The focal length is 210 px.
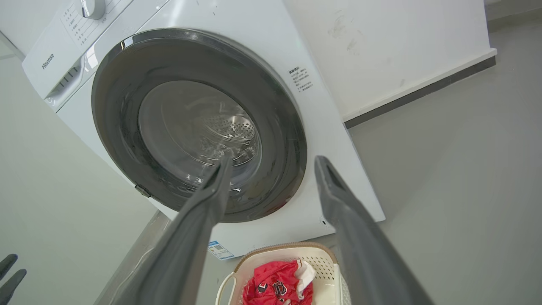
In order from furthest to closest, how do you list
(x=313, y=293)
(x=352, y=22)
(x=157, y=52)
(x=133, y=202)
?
(x=133, y=202) > (x=352, y=22) > (x=313, y=293) > (x=157, y=52)

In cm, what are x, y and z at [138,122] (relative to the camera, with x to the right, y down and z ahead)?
(-30.7, -6.8, 49.4)

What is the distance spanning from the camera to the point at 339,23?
2.760 ft

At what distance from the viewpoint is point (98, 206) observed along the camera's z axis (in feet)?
3.729

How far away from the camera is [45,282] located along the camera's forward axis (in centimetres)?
84.2

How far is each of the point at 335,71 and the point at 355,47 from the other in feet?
0.403

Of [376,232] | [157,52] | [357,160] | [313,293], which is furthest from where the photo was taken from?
[313,293]

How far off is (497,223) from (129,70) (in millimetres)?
871

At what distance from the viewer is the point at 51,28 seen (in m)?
0.405

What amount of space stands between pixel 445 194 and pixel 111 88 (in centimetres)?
87.7

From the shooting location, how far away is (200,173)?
0.615 meters

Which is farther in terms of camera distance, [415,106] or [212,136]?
[415,106]

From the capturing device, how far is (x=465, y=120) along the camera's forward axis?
73.4 cm

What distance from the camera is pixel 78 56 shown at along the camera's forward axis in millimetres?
426

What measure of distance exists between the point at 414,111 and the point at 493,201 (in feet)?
1.690

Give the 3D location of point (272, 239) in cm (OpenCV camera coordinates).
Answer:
(1.2, 29.6, 69.9)

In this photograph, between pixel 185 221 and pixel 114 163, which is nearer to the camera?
pixel 185 221

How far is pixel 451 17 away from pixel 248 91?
950 mm

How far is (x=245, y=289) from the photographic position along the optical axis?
1.841ft

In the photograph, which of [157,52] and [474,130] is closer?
[157,52]

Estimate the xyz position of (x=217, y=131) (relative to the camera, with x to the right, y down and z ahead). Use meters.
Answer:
(-0.135, -0.050, 0.551)

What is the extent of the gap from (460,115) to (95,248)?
1.757m

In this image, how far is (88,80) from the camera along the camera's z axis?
452 millimetres
